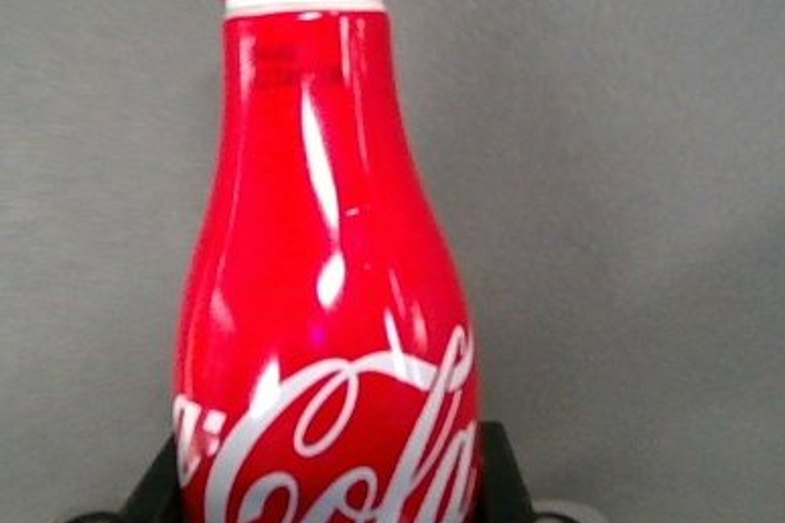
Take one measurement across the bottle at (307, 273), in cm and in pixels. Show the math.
Actual size ≈ 3.8 cm
Endpoints: (191, 273), (455, 273)
Size in pixels = 455 - 191 = 264 px
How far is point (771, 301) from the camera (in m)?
0.180
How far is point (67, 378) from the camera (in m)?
0.189
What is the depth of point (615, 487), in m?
0.185
